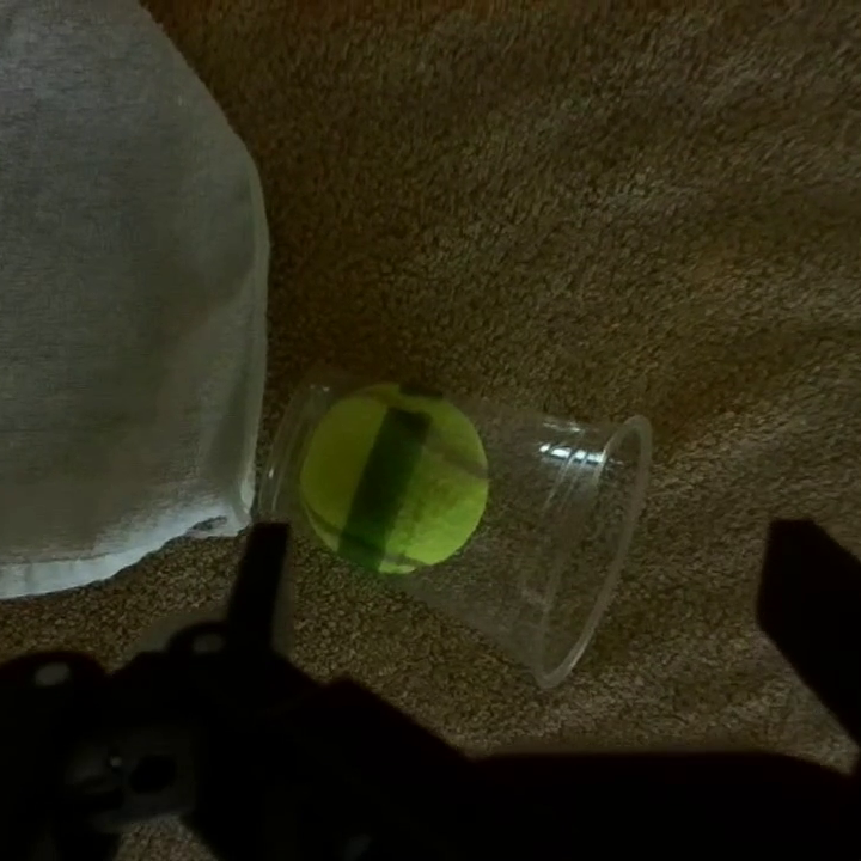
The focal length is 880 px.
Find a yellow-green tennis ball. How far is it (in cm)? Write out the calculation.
Location: (395, 462)
Opposite edges: (303, 456), (487, 502)
Span in the image = √((487 − 303)² + (502 − 456)²) = 190 px
Physical span ≈ 6.2 cm
Distance from the camera = focal length × physical span / span in the image = 880 × 6.2 / 190 = 28.7 cm
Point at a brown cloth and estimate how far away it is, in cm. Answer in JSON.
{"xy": [740, 219], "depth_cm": 32.1}
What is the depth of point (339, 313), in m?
0.32
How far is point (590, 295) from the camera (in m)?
0.32
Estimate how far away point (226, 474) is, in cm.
30.3
